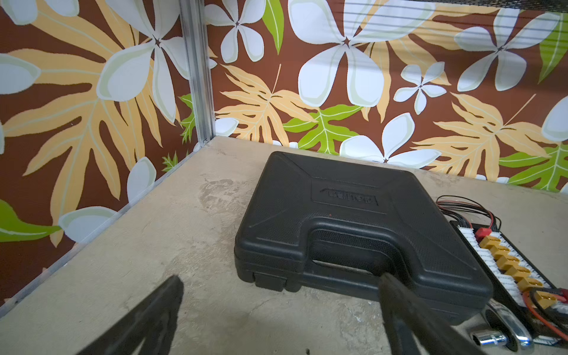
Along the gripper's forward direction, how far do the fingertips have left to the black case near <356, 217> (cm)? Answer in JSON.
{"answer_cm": 10.7}
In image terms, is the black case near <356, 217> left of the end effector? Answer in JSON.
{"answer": false}
